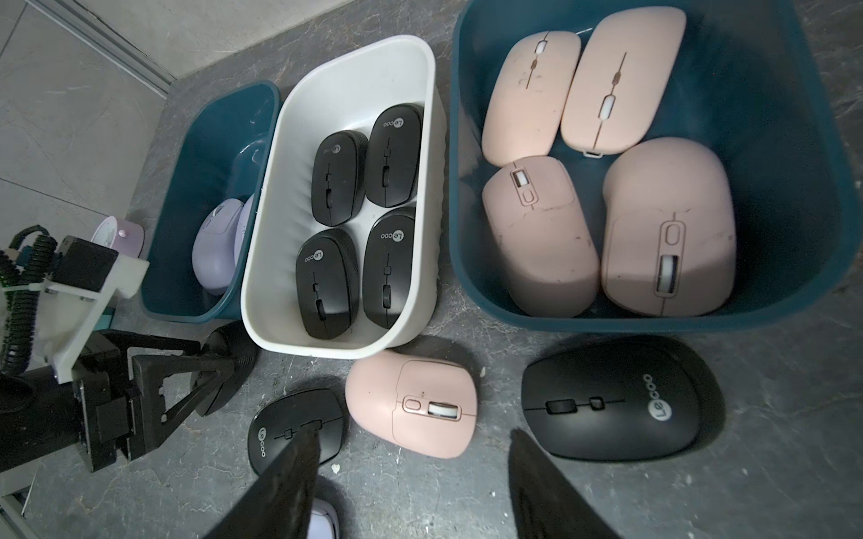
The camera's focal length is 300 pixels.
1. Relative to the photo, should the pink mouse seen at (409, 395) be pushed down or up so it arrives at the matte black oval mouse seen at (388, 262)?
up
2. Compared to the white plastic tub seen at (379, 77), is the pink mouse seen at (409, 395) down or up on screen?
down
